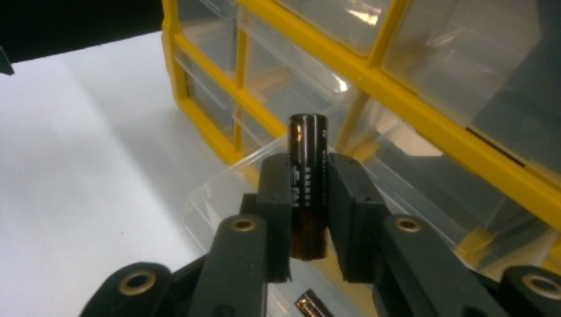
Compute the depth of the surface at 461,125 in camera coordinates. Roughly is fine. 15 centimeters
How much farther into the scene does the surface at 274,104 lie than the surface at 537,134? Roughly is fine. 14 centimeters
If I'm looking through this camera, how far away is the surface at 253,107? Roughly is fine. 28 centimeters
Which has the larger distance to the camera, the surface at 262,227 or the surface at 80,137? the surface at 80,137
Find the depth of the surface at 116,19. Roughly is fine. 50 centimeters
If you stretched a string from the surface at 253,107 straight to the surface at 537,134, how long would it be? Roughly is fine. 21 centimeters
